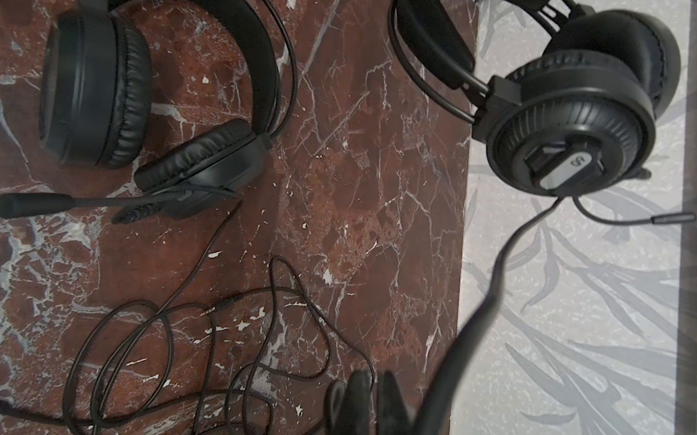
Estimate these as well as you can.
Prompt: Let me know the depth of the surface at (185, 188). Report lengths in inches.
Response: 9.9 inches

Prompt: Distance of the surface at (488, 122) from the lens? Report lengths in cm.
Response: 21.9 centimetres

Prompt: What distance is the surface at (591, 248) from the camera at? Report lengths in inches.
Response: 23.3 inches

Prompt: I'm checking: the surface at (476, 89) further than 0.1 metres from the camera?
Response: yes

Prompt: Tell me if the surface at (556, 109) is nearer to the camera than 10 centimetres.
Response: no

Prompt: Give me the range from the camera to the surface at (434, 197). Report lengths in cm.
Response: 64.1 centimetres

